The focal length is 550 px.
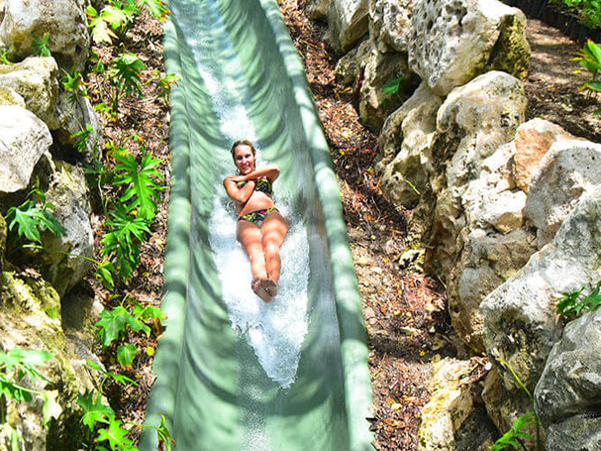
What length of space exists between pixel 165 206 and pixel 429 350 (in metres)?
2.22

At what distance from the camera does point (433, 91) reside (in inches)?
169

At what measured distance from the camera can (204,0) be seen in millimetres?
7772

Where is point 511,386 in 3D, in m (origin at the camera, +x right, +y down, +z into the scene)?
(0.98, 0.75, 2.65)

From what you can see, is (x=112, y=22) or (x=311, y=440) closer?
(x=311, y=440)

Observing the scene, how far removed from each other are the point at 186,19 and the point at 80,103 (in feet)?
13.0

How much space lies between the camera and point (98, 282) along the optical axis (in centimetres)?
334

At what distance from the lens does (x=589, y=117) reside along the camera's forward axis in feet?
11.9

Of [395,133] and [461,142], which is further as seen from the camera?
[395,133]

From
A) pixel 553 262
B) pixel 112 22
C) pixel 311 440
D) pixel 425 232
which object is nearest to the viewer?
pixel 553 262

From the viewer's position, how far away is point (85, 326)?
2997 millimetres

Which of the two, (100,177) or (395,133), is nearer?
(100,177)

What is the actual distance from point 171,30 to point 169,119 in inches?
65.3

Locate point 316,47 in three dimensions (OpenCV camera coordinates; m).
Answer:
(0.18, -2.11, 6.55)

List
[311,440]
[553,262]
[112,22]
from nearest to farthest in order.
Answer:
[553,262], [311,440], [112,22]

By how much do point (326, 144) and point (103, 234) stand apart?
6.70 feet

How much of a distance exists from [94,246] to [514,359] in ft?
7.97

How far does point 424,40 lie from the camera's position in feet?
14.1

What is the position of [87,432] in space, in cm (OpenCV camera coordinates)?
(-93, 90, 236)

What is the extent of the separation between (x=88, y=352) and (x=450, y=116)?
2.75 m

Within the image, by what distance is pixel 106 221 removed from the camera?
367 cm

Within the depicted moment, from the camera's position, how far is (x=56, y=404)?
2.13 metres

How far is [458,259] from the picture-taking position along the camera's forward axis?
3594 millimetres
